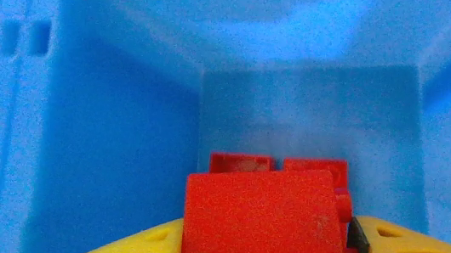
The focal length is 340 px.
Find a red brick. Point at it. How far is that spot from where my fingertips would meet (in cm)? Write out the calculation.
Where the fingertips would meet: pixel (273, 238), depth: about 9.3 cm
Red brick: pixel (255, 234), depth: about 7.5 cm
Ahead = object depth - fingertip depth = 7.5 - 9.3 = -1.8 cm
Right of the fingertips: about -0.4 cm
Down from the fingertips: about -0.8 cm
Straight-line distance = sqrt(ahead^2 + right^2 + down^2) = sqrt((-1.8)^2 + (-0.4)^2 + (-0.8)^2) = 2.0 cm
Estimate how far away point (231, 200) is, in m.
0.079
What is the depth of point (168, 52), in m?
0.160
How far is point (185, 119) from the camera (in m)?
0.181
